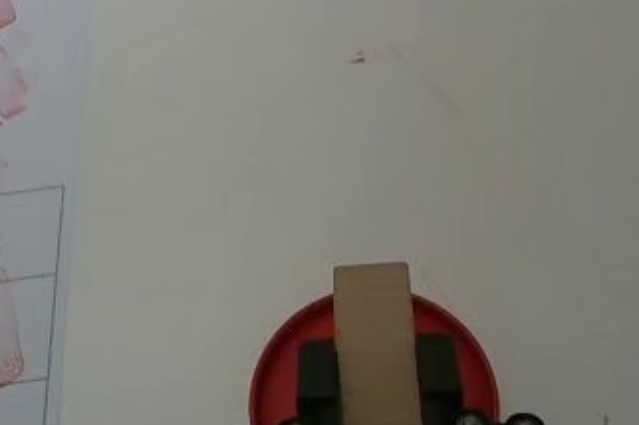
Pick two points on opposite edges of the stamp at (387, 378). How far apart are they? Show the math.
Physical size ≈ 1.6 cm
Edge pixels: (340, 380), (417, 377)
Size in the image = √((417 − 340)² + (380 − 377)²) = 77 px
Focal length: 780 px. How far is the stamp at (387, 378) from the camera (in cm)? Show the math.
Depth = focal length × physical size ÷ size in the image = 780 × 1.6 ÷ 77 = 16.2 cm
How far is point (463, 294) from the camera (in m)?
0.238
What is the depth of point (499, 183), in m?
0.264
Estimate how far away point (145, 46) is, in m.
0.296
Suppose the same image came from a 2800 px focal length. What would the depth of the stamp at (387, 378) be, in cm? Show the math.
Depth = focal length × physical size ÷ size in the image = 2800 × 1.6 ÷ 77 = 58.2 cm
